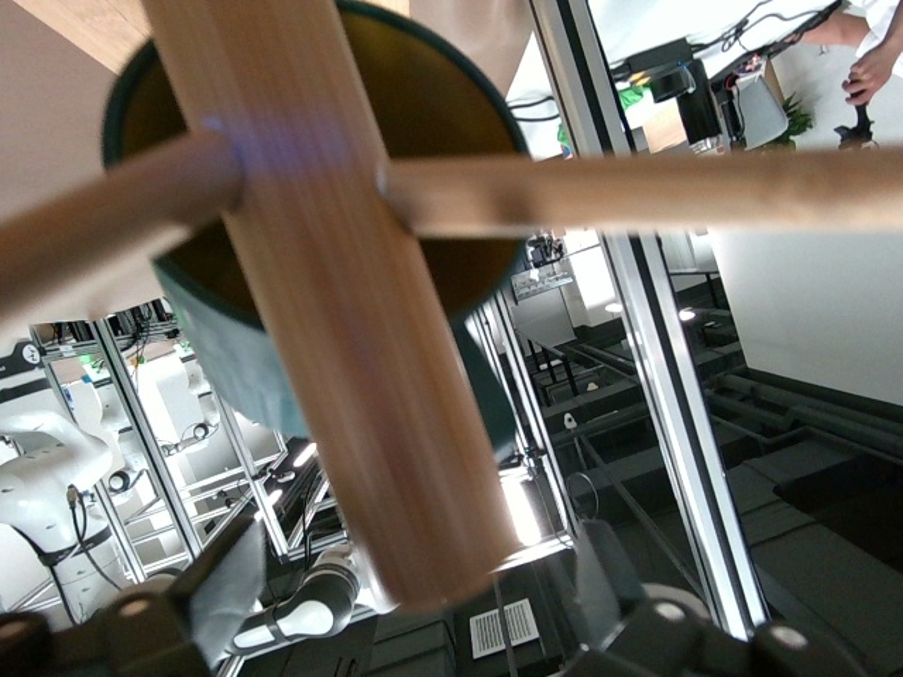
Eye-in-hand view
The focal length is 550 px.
<question>Using the camera on my hand, how far up or down is the wooden mug tree at (x=280, y=154) from where I point, in centimeters? A rough figure will do. Don't use digits.</question>
<answer>Nine centimetres up.</answer>
<question>Need to know: does aligning with the wooden mug tree at (x=280, y=154) require a leftward move of the jaws? Reply YES or NO.</question>
<answer>YES.</answer>
<question>the depth at the wooden mug tree at (x=280, y=154), in centimeters? A rough figure will do. Don't use digits.</question>
<answer>Seven centimetres.</answer>
